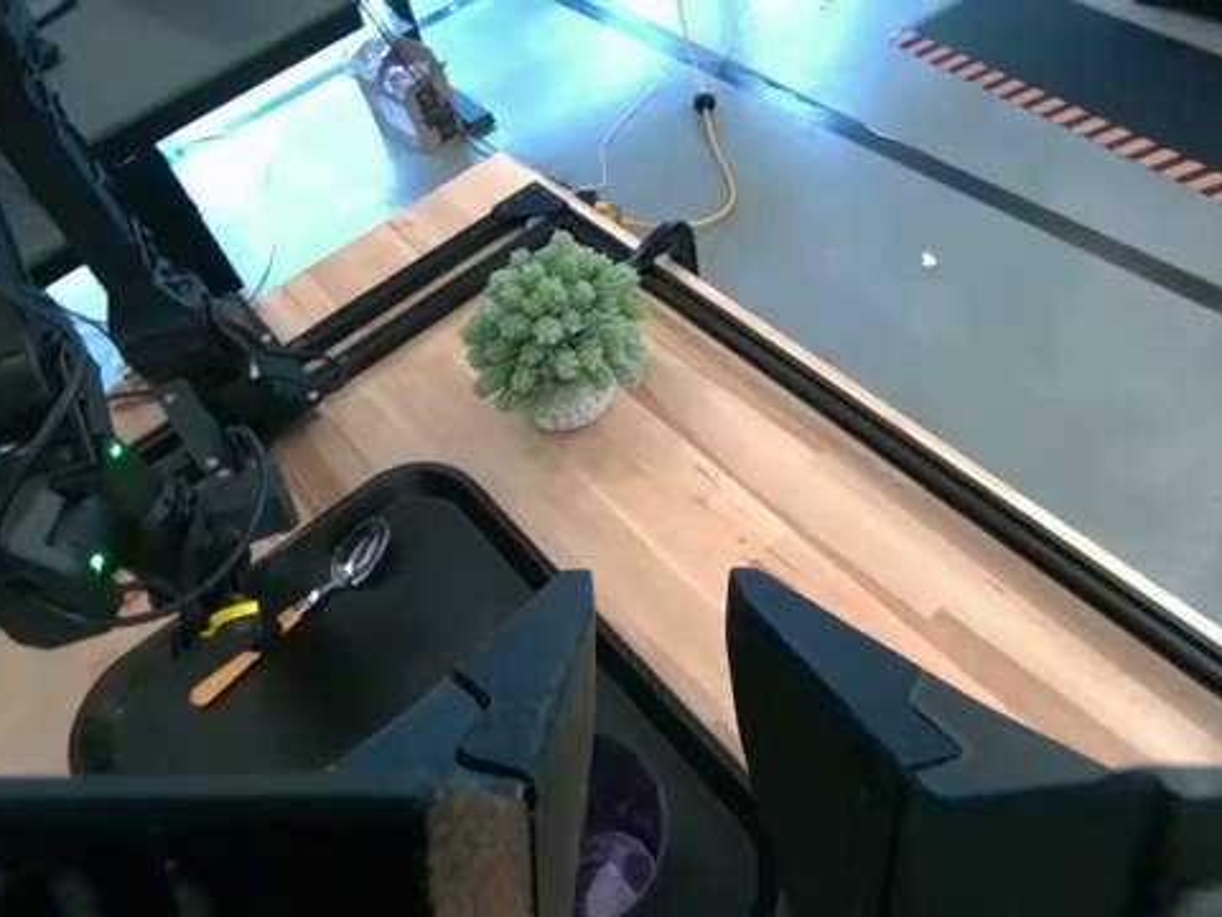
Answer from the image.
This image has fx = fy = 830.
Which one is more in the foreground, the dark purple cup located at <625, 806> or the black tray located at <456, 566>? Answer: That would be the dark purple cup.
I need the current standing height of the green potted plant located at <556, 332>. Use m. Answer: It stands 0.137 m high.
